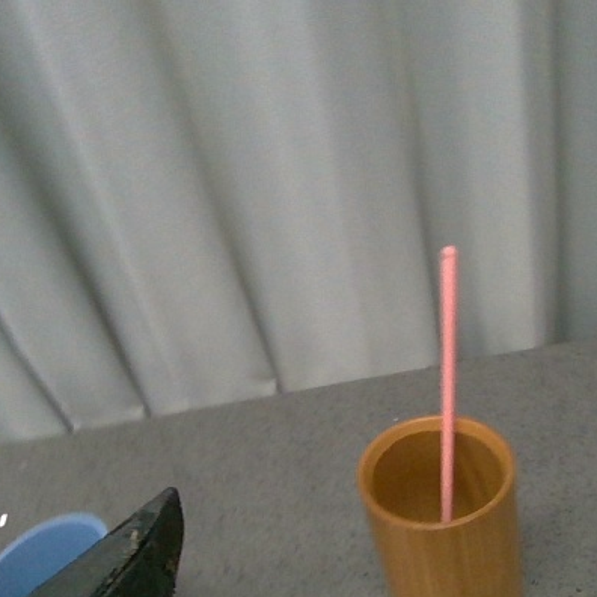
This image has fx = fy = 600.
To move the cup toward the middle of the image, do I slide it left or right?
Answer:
left
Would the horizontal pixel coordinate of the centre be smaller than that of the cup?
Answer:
yes
